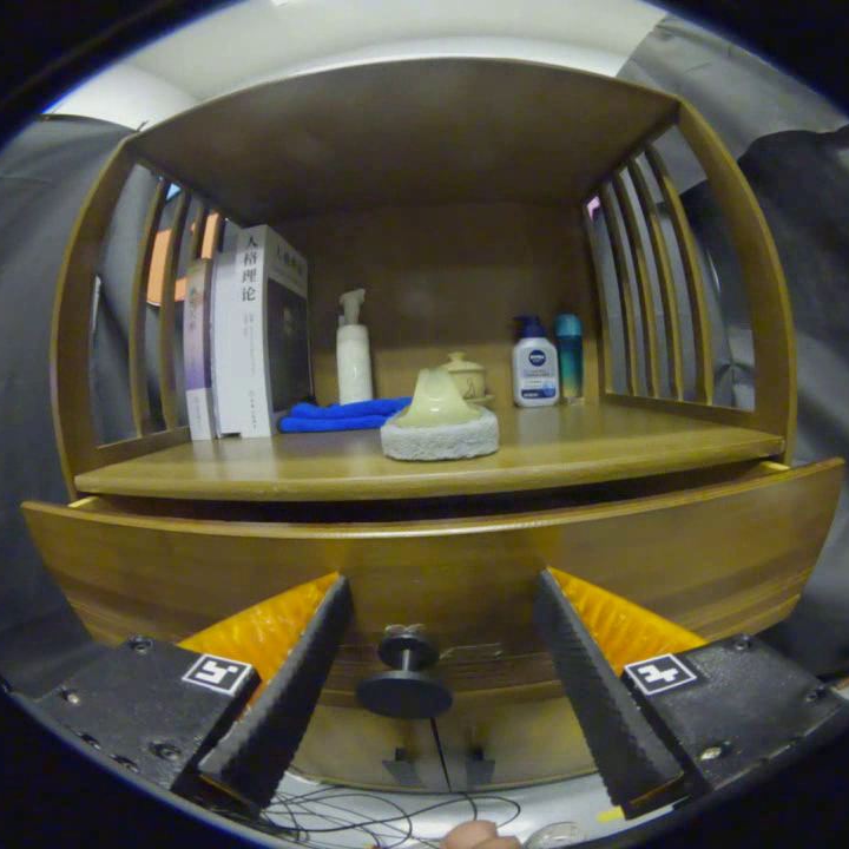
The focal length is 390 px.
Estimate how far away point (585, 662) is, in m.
0.085
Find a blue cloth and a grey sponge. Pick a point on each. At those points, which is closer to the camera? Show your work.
Blue cloth: pixel (347, 416), depth ≈ 38.6 cm
Grey sponge: pixel (462, 440), depth ≈ 21.8 cm
Comparison: 21.8 < 38.6
Closer: grey sponge
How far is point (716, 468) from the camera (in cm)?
19.9
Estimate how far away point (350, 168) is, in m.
0.343
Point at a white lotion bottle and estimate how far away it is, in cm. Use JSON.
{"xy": [351, 340], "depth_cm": 47.1}
